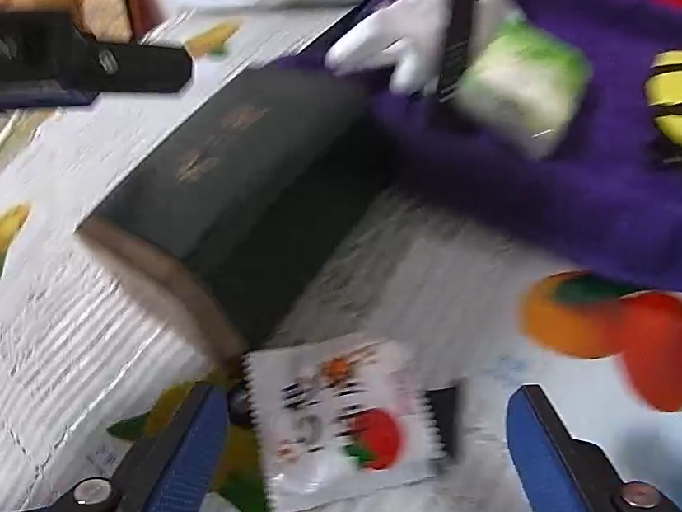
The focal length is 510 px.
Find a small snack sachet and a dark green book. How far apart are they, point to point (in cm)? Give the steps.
Small snack sachet: at (336, 426), depth: about 17.6 cm
Dark green book: at (249, 187), depth: about 17.9 cm
Offset in the image plane: about 9.2 cm
Depth offset = 17.9 - 17.6 = 0.3 cm
Straight-line distance = sqrt(offset in the image plane^2 + depth offset^2) = sqrt(9.2^2 + 0.3^2) = 9.2 cm
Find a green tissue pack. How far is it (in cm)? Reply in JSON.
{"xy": [521, 82], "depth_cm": 23.1}
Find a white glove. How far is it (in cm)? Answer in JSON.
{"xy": [405, 29], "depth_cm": 26.7}
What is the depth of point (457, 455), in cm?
16.9
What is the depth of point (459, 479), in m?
0.164
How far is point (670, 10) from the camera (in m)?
0.275
